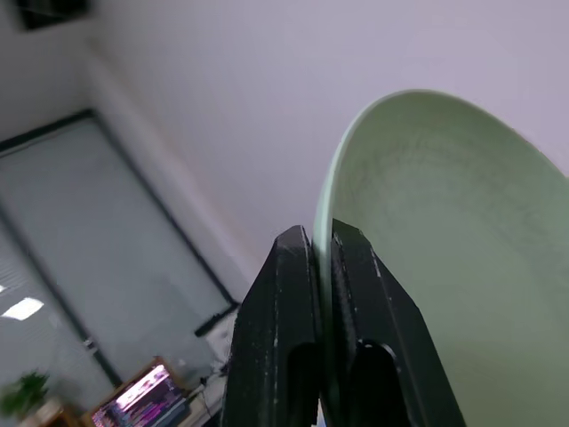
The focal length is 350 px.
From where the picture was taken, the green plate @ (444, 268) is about 145 mm away.
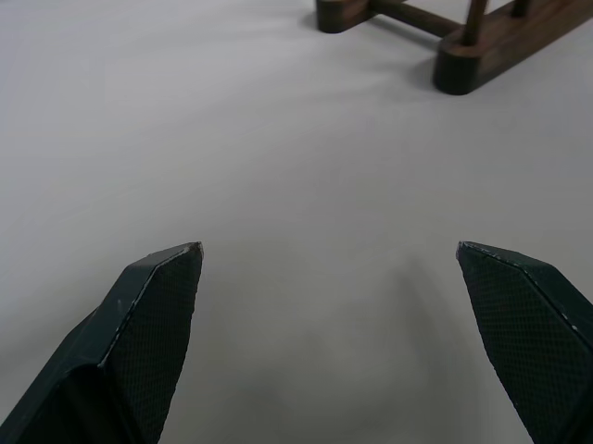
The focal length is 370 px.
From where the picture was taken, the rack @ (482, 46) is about 185 mm away.
